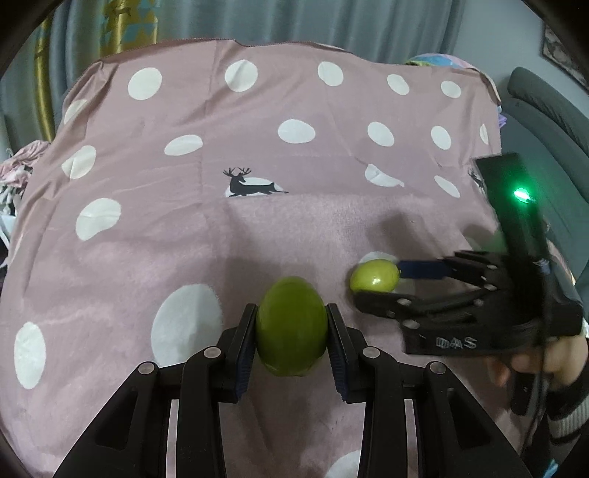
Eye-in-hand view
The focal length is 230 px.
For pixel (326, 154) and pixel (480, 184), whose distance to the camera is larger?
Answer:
pixel (480, 184)
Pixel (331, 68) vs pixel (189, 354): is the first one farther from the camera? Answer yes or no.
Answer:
Yes.
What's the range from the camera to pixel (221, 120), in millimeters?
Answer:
358
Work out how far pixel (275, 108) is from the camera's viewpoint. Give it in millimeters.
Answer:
379
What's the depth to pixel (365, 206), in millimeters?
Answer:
243
